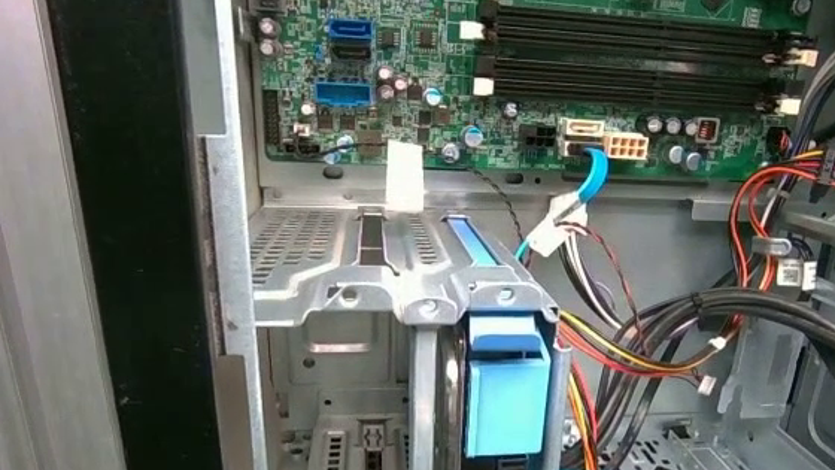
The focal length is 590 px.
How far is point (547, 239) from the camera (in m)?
0.228
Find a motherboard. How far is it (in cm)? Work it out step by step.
Position in the image: (515, 58)
Endpoints: (257, 64), (810, 64)
Span in pixels = 810 - 257 = 553 px
Actual span ≈ 23.9 cm
Distance = focal length · actual span / span in pixels = 590 · 23.9 / 553 = 25.5 cm
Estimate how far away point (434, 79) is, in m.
0.252
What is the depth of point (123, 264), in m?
0.108
